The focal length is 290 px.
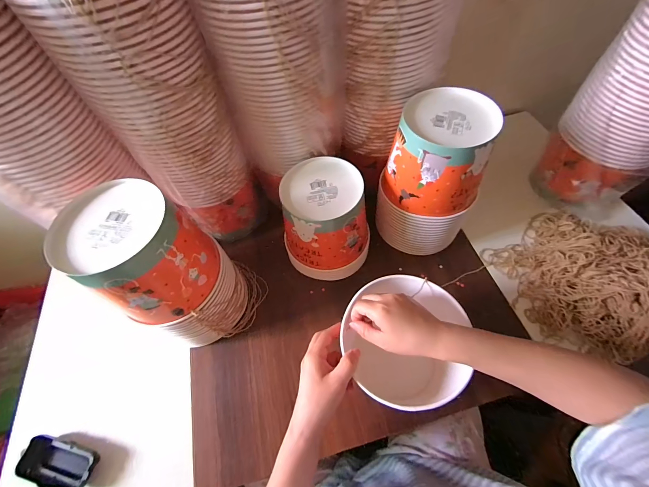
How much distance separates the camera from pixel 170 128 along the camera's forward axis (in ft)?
1.22

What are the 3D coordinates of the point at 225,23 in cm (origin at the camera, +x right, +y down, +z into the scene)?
(-10.7, -23.8, 31.1)

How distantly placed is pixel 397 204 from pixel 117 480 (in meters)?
0.59

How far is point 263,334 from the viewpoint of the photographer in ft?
1.69

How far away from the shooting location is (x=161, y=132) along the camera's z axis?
369 mm

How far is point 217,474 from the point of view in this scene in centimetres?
41.2

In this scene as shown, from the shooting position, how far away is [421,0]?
0.33 m

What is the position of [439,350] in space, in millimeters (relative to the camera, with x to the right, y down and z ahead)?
(128, 119, 321)

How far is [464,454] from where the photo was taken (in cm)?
50.1

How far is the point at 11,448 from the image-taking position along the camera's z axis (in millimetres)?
446

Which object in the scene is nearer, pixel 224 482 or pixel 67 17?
pixel 67 17

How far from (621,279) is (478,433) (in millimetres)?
350

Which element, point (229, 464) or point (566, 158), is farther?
point (566, 158)

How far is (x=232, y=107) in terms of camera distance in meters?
0.41

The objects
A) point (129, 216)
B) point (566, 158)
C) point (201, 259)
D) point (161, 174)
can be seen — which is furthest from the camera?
point (566, 158)

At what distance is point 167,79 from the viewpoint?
0.33m

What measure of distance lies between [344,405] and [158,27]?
21.15 inches

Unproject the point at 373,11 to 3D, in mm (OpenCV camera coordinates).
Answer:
(58, -274, 340)

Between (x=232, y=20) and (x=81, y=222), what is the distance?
288 millimetres

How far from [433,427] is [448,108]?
1.755 ft

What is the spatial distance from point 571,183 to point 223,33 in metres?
0.64

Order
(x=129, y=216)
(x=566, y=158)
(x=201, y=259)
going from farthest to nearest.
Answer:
1. (x=566, y=158)
2. (x=201, y=259)
3. (x=129, y=216)
